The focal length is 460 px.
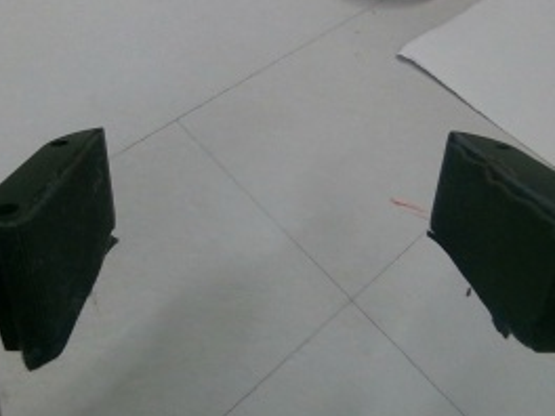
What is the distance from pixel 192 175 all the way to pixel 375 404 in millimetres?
93

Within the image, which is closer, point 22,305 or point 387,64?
point 22,305

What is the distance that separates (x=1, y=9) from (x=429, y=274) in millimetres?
209

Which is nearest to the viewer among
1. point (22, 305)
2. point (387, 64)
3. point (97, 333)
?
point (22, 305)

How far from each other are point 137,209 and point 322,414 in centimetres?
8.6

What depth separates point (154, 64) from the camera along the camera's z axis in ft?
0.610

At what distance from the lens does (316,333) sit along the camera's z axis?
0.137 m

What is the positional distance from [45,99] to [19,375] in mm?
103

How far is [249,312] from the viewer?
0.138m

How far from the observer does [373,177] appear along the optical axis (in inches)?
6.61

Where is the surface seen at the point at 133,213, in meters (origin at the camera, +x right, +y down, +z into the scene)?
(-0.049, 0.002, 0.151)

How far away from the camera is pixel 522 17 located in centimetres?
22.3

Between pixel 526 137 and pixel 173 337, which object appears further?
pixel 526 137

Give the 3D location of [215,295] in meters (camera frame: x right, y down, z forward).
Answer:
(-0.019, 0.027, 0.139)

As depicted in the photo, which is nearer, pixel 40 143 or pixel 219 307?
pixel 219 307

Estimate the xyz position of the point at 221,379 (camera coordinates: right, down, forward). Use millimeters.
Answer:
(-16, 48, 128)

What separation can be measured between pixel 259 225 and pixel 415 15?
0.135 meters

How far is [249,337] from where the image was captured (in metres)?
0.134

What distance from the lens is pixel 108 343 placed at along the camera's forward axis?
0.422 ft

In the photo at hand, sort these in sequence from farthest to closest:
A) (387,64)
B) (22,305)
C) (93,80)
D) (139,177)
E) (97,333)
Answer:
(387,64), (93,80), (139,177), (97,333), (22,305)

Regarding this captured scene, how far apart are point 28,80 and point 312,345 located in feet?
0.486

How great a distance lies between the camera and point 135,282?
5.46 inches

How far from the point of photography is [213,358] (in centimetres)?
13.0
